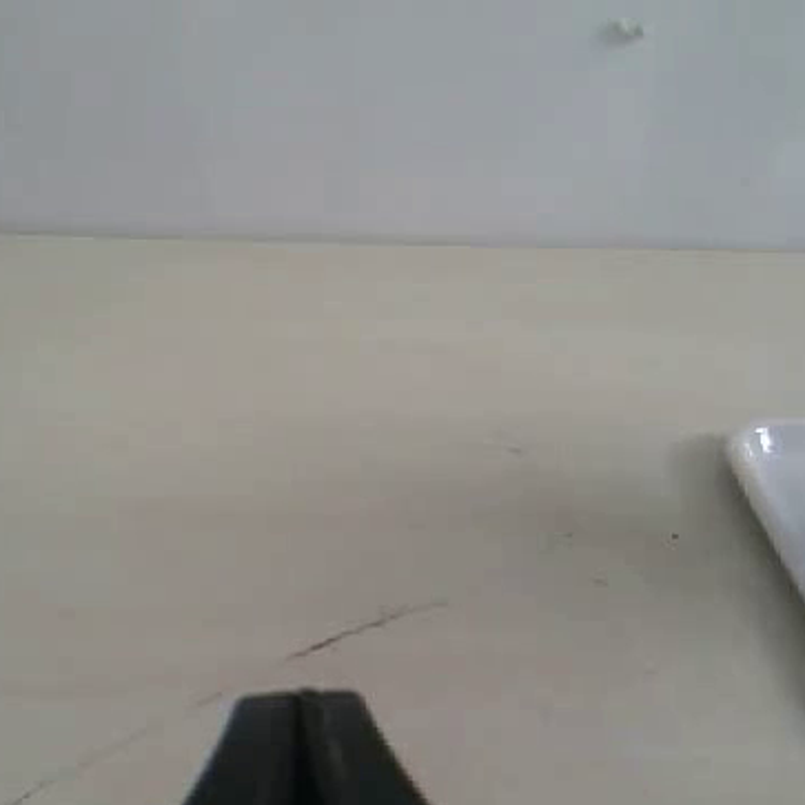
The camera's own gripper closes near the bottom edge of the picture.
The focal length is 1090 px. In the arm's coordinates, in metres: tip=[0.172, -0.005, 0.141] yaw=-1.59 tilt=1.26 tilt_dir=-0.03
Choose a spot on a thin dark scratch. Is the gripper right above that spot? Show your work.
Thin dark scratch: pixel (333, 639)
Where the gripper would land: below the image
Gap right in the image ≈ 0.023 m
Gap up in the image ≈ 0.193 m
Image right, in the arm's axes = (cos(yaw), sin(yaw)) = (cos(-1.59), sin(-1.59)) = (-0.019, -1.000)
Image up, in the arm's axes = (-sin(yaw), cos(yaw)) = (1.000, -0.019)
Move = gap right × image right + gap up × image up = 0.023 × (-0.019, -1.000) + 0.193 × (1.000, -0.019) = (0.193, -0.027) m
Target = tip + move = (0.172, -0.005) + (0.193, -0.027) = (0.365, -0.032) m
Length of the move = √(0.193² + (-0.027)²) = 0.195 m
Lined up (within 0.02 m)? 0.195 ≥ 0.02, so no
